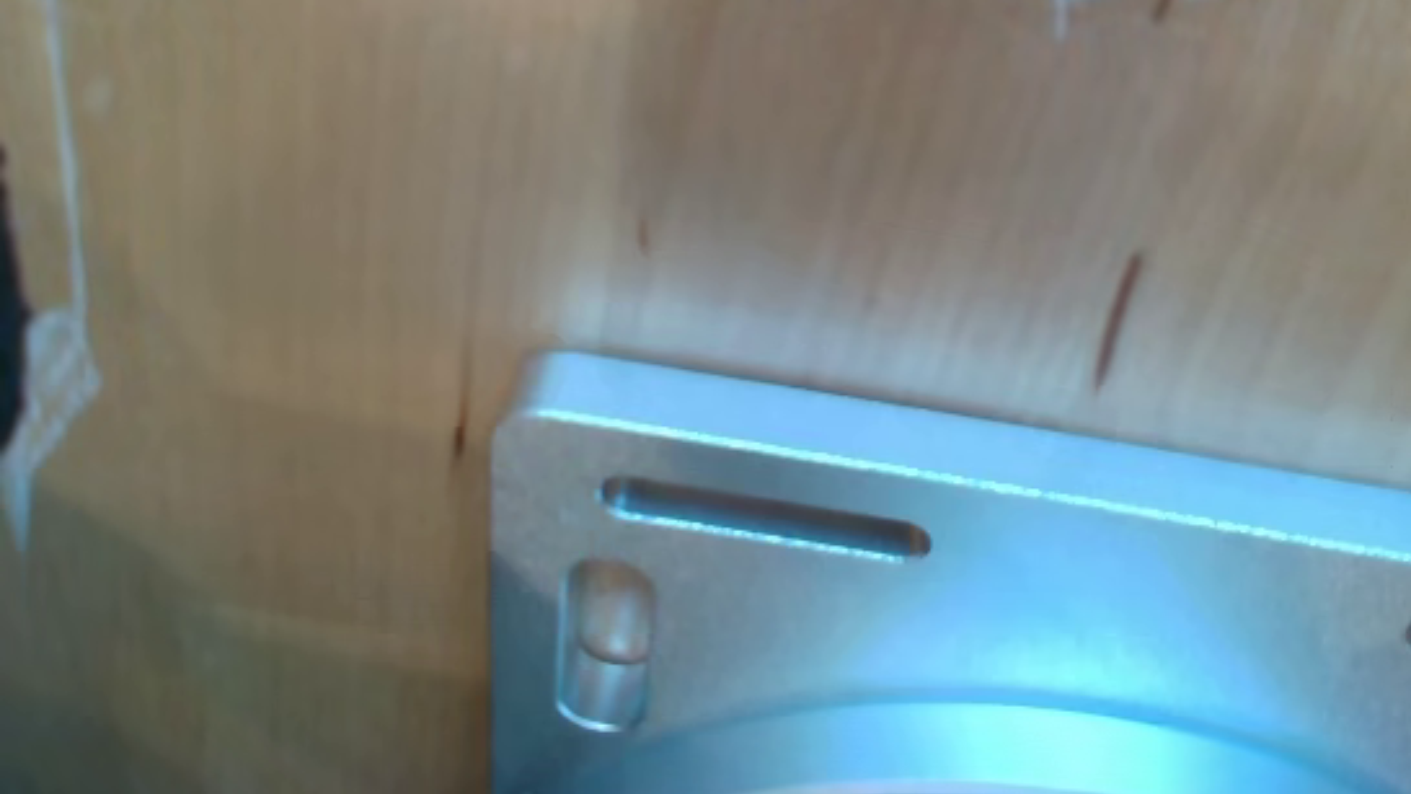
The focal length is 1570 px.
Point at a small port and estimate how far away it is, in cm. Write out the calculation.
Location: (691, 508)
Opposite edges: (600, 494), (930, 545)
Span in the image = √((930 - 600)² + (545 - 494)²) = 334 px
True span ≈ 3.3 cm
Distance from the camera = focal length · true span / span in the image = 1570 · 3.3 / 334 = 15.5 cm
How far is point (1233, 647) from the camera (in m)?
0.159
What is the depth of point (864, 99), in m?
0.131
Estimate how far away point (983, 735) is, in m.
0.164
